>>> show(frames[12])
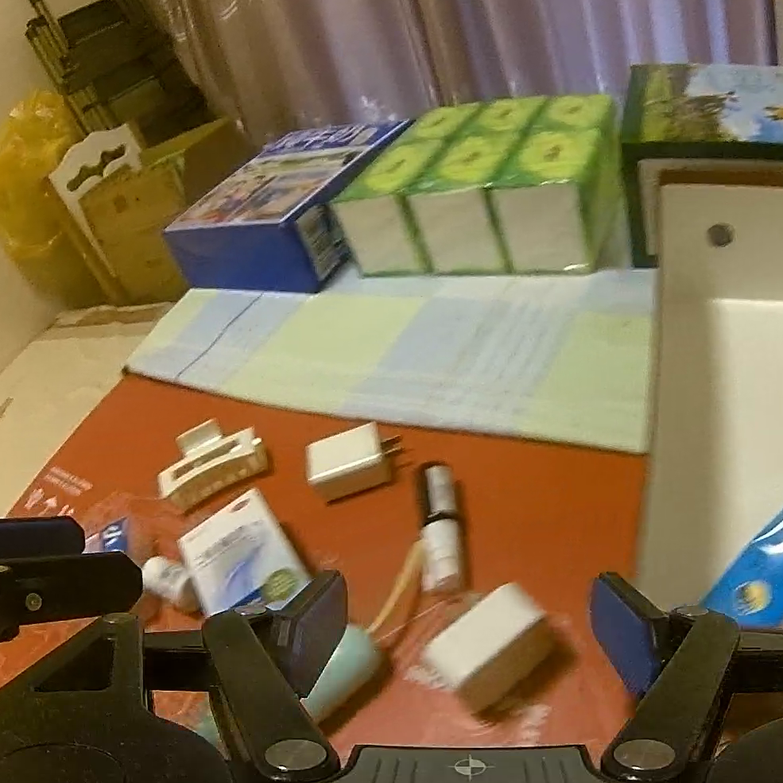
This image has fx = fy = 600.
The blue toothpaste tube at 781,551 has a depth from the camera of 27.8 cm.
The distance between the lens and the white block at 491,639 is 26.0 cm.
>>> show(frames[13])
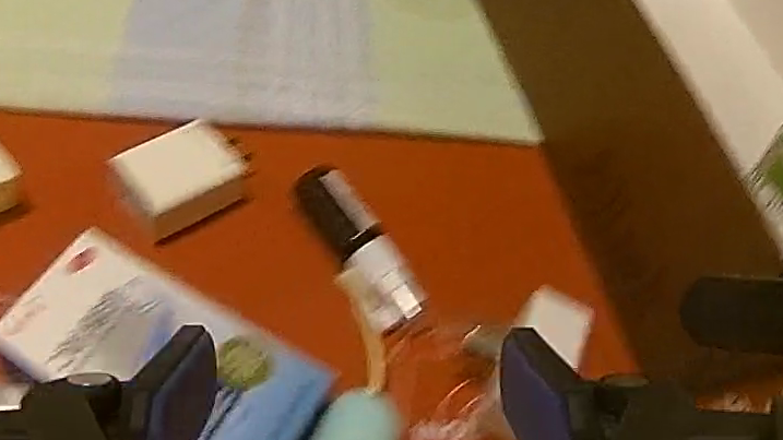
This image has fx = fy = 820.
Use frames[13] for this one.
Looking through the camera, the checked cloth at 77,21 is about 45.6 cm away.
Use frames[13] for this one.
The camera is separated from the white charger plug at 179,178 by 36.7 cm.
